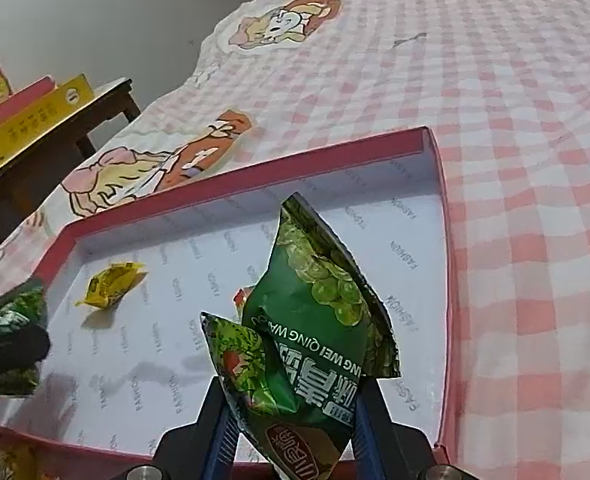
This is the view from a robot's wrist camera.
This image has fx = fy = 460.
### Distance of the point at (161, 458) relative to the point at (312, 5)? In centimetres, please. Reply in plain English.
101.3 centimetres

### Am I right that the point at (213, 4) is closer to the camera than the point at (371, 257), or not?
nope

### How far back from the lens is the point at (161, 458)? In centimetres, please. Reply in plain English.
Somewhere near 8.3 centimetres.

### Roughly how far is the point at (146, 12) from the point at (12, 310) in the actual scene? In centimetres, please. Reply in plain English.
It's about 225.0 centimetres.

